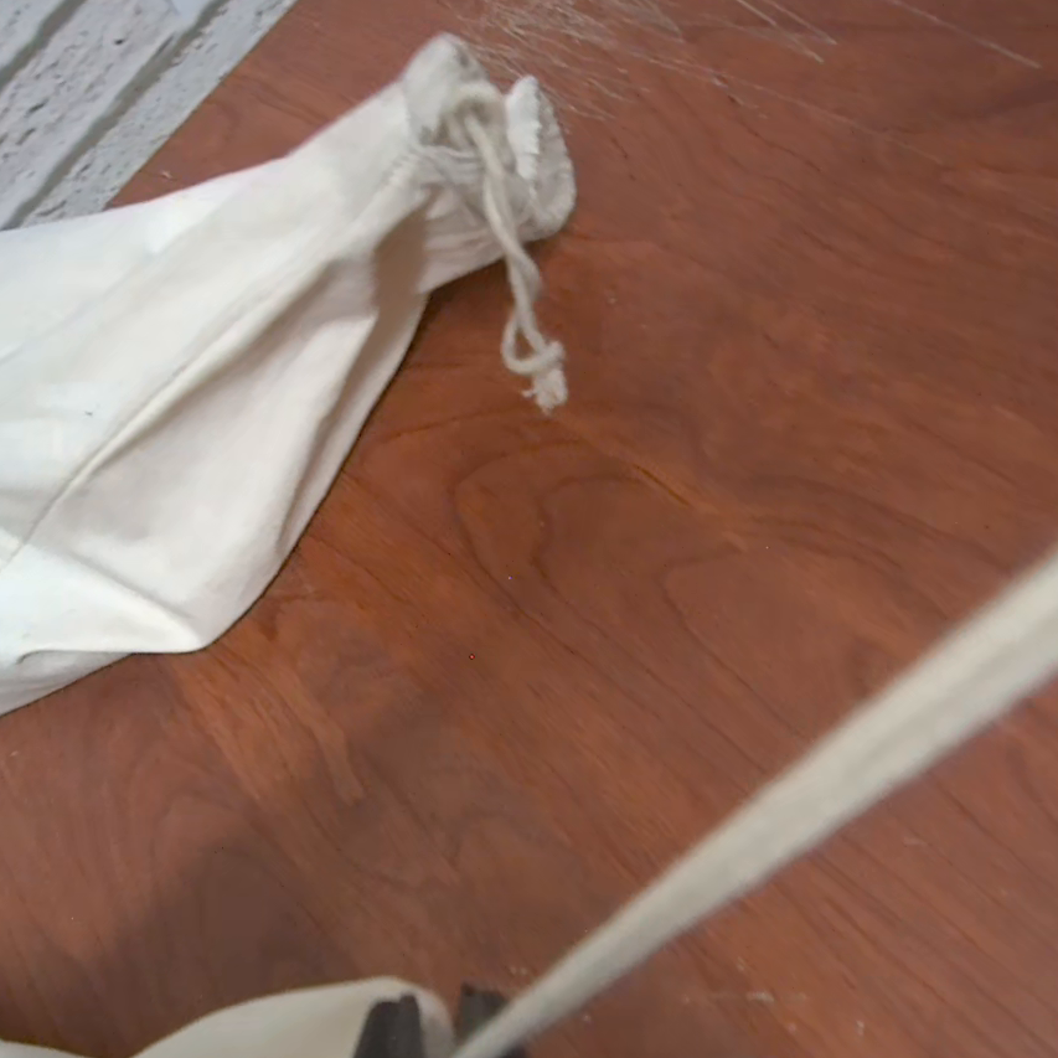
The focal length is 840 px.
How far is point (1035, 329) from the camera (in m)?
0.207
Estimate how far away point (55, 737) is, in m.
0.292
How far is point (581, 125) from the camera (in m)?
0.300
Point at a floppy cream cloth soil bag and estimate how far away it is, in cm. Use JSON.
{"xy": [142, 366], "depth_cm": 22.6}
